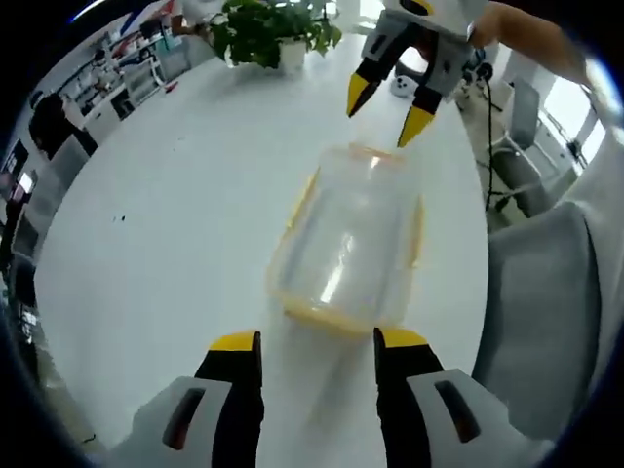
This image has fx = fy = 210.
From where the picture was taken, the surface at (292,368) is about 176 mm away.
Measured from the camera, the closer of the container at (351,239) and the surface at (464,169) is the container at (351,239).
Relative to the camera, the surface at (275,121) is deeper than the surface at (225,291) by 141 mm.
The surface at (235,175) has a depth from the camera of 285 mm.
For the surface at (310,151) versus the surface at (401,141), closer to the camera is the surface at (401,141).
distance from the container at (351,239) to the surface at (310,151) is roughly 160 mm
